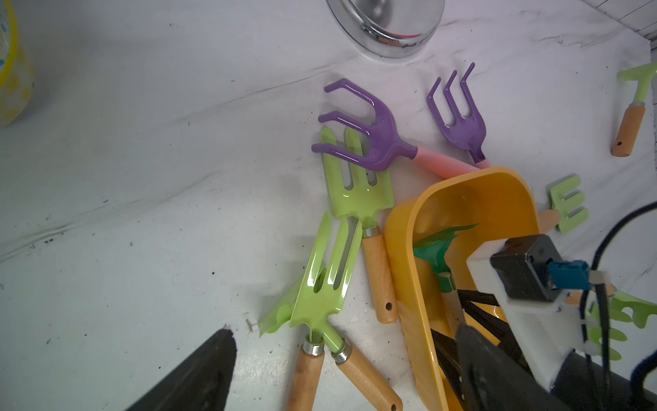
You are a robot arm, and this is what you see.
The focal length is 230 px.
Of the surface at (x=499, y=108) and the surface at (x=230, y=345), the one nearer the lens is the surface at (x=230, y=345).
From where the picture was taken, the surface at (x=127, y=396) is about 0.171 m away.
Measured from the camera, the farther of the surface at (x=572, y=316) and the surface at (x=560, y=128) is the surface at (x=560, y=128).
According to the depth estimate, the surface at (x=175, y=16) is 0.192 m from the camera.
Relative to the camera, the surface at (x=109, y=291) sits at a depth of 0.170 m.
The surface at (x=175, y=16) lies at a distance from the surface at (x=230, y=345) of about 0.243 m.
